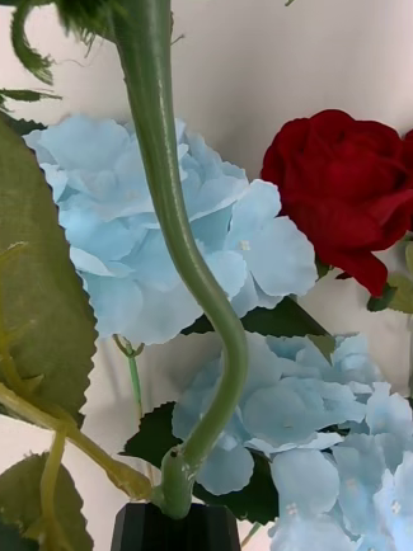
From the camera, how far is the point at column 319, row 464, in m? Approximately 0.256m.
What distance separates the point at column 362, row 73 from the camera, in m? Approximately 0.277m.
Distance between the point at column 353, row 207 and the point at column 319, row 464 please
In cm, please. Approximately 13.0cm.
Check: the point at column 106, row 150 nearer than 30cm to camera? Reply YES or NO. YES.
